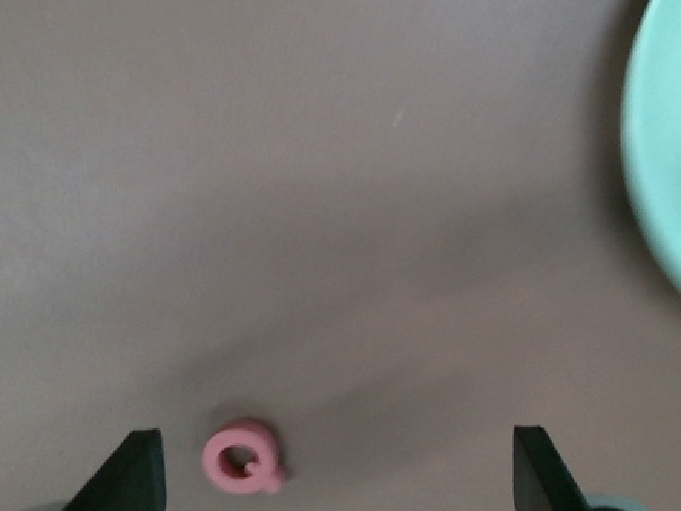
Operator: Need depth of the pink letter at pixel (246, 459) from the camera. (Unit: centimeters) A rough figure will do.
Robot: 28cm
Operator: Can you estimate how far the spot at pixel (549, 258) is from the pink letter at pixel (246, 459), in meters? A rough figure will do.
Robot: 0.16m
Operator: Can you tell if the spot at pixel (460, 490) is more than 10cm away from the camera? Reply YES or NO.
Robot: YES
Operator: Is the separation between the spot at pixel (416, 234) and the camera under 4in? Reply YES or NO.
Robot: NO
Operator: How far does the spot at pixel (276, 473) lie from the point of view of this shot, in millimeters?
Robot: 275mm
